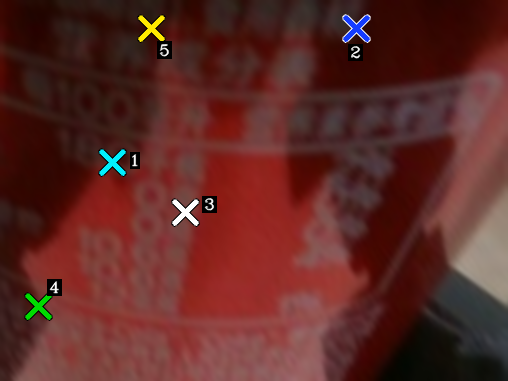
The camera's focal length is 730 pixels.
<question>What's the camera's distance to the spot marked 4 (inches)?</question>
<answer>2.3</answer>
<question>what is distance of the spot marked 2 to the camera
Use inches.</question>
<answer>1.6</answer>
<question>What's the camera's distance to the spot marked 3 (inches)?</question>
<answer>1.9</answer>
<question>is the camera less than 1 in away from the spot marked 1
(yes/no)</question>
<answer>No</answer>
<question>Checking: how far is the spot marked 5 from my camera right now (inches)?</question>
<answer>1.6</answer>
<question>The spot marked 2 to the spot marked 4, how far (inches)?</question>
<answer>1.3</answer>
